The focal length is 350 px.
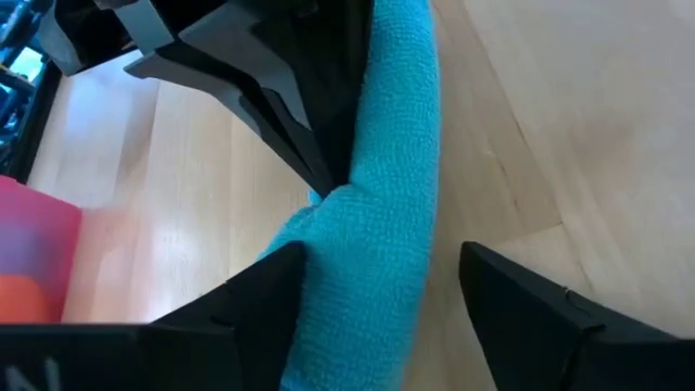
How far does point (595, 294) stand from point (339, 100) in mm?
90

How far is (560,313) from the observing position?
0.063 meters

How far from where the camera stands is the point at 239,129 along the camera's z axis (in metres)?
0.199

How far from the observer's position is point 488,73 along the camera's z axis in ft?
0.406

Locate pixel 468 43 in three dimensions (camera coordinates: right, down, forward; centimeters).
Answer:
(4.4, -5.8, 13.1)

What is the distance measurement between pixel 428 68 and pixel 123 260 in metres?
0.228

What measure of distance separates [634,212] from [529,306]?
1.82 inches

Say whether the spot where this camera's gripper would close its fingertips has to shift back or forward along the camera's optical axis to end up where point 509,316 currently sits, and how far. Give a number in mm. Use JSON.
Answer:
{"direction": "back", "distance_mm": 32}

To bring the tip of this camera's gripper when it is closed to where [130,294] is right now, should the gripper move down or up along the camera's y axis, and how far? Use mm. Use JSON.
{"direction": "down", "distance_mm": 40}

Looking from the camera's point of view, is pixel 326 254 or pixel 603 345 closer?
pixel 603 345

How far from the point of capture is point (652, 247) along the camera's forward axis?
0.282 feet

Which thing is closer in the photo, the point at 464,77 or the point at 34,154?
the point at 464,77

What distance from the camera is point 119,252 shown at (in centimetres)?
23.8

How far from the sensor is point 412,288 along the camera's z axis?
3.94 inches

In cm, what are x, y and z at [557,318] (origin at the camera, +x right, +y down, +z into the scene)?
(3.7, 2.1, 6.2)

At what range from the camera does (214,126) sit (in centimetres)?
21.6

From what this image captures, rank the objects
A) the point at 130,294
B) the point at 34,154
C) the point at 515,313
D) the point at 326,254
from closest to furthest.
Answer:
the point at 515,313 < the point at 326,254 < the point at 130,294 < the point at 34,154

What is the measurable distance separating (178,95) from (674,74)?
272 mm

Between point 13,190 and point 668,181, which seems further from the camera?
point 13,190

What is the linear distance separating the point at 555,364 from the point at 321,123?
0.086 metres

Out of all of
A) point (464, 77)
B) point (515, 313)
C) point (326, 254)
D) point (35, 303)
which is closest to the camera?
point (515, 313)

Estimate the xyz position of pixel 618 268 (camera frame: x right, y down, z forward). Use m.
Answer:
(0.068, 0.018, 0.088)

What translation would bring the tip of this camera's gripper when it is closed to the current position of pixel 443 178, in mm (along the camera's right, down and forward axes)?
(22, -26, 13)

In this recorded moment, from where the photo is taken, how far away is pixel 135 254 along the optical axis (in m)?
0.226

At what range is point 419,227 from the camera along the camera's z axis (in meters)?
0.103

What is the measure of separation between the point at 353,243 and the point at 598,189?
6.9cm

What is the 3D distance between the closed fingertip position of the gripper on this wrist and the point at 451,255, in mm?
23
